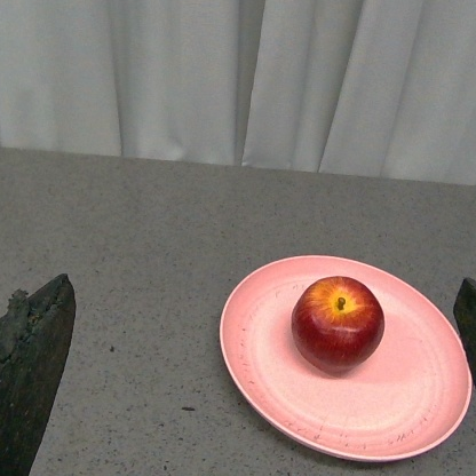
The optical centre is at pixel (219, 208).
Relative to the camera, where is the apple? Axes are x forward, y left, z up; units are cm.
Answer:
(38.3, -10.0, -9.3)
